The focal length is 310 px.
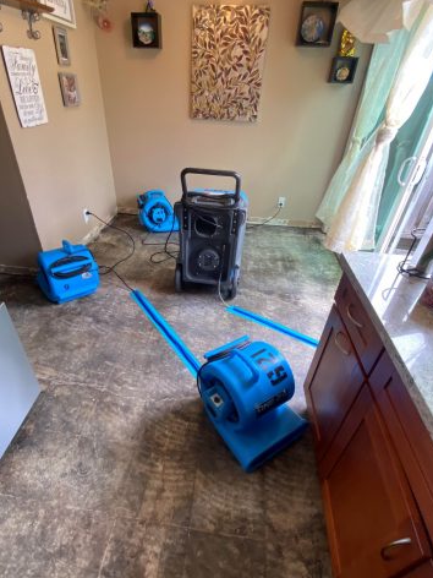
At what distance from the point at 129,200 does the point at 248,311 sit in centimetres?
227

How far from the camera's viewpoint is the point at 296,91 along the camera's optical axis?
305 cm

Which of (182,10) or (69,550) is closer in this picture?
(69,550)

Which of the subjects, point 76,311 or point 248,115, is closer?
point 76,311

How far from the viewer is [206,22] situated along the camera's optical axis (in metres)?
2.78

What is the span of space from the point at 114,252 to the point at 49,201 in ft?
2.40

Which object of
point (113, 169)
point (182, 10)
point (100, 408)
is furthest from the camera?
point (113, 169)

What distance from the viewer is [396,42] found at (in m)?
2.49

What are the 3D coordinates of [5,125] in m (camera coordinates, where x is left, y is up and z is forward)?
(1.34, 1.03, 1.92)

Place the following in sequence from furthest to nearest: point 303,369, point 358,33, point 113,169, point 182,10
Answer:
1. point 113,169
2. point 182,10
3. point 358,33
4. point 303,369

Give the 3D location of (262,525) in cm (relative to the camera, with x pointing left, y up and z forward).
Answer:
(-17, -91, 118)

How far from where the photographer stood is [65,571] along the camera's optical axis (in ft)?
3.32

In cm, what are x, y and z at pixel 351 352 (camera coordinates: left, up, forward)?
(-47, -22, 111)

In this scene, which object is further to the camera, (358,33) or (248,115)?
(248,115)

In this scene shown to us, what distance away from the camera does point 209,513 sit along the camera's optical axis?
1.20m

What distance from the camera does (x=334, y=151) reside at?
3.30 metres

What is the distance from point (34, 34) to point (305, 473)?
121 inches

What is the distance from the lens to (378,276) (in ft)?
3.73

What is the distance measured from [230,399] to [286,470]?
400mm

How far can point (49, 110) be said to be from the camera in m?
2.33

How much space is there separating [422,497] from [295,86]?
332 centimetres

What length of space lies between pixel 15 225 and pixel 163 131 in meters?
1.83

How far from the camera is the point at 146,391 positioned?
1.66 meters
